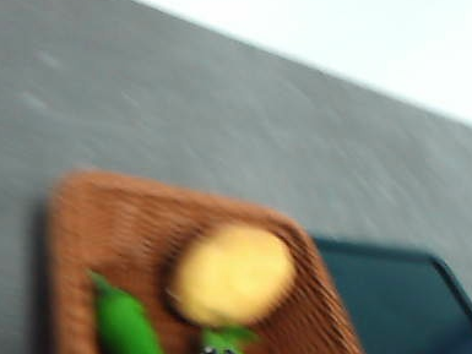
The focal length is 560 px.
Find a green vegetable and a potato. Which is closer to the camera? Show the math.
Green vegetable: pixel (129, 338), depth ~ 30.7 cm
Potato: pixel (232, 277), depth ~ 34.3 cm
Depths: 30.7 < 34.3
Closer to the camera: green vegetable
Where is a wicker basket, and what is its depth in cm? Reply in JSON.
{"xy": [120, 225], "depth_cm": 37.0}
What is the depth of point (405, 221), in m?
0.657
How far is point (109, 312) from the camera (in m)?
0.313
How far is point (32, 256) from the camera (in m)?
0.366
